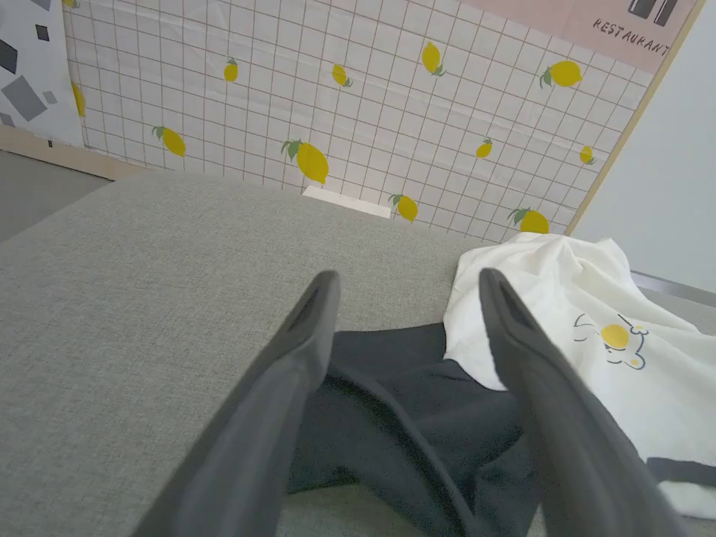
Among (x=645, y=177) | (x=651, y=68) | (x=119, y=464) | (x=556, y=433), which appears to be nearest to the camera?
(x=556, y=433)

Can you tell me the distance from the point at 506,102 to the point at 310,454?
0.83m

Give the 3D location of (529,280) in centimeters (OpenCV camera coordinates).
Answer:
(15.2, 1.1, 31.5)

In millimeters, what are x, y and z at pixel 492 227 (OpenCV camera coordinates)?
(356, -110, 943)

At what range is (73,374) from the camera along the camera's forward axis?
0.20m

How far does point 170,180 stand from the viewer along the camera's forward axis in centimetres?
40.8

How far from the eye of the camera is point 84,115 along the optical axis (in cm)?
93.8

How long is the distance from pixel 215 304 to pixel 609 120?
902 mm

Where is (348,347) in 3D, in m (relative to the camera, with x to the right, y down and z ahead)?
(-0.006, 0.051, 0.243)

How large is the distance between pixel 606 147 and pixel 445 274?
0.72 m

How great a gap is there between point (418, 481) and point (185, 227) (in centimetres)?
27.5

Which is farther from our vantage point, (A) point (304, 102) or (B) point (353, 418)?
(A) point (304, 102)

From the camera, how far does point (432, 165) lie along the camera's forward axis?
2.874 feet

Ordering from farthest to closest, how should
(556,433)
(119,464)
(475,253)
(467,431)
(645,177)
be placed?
(645,177) > (475,253) > (467,431) > (119,464) > (556,433)

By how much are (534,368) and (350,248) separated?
0.884 ft

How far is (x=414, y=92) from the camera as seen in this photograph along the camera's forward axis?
0.79m

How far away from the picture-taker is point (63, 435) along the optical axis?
18.0 cm

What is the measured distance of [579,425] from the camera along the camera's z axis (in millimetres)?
71

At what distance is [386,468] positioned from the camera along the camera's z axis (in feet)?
0.61

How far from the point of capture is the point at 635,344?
0.975 feet

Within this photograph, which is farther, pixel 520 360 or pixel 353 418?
pixel 353 418

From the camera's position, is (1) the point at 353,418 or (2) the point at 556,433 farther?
(1) the point at 353,418

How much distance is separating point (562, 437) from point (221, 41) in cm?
95.5
